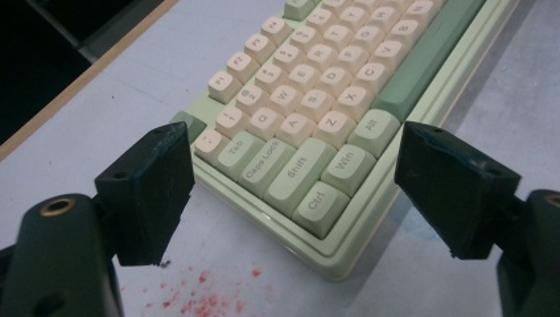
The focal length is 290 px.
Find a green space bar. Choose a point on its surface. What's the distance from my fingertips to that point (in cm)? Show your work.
Where the fingertips would meet: at (293, 146), depth ≈ 10.8 cm
Green space bar: at (407, 85), depth ≈ 14.5 cm
Forward = object depth - fingertip depth = 14.5 - 10.8 = 3.7 cm
Right of the fingertips ≈ 6.0 cm
Down from the fingertips ≈ -3.3 cm
Total distance = √(forward² + right² + down²) = √(3.7² + 6.0² + (-3.3)²) = 7.8 cm
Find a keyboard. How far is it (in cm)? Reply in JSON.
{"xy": [349, 68], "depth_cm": 16.6}
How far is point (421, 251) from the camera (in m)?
0.128
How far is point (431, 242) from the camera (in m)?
0.129
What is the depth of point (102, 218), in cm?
7.1
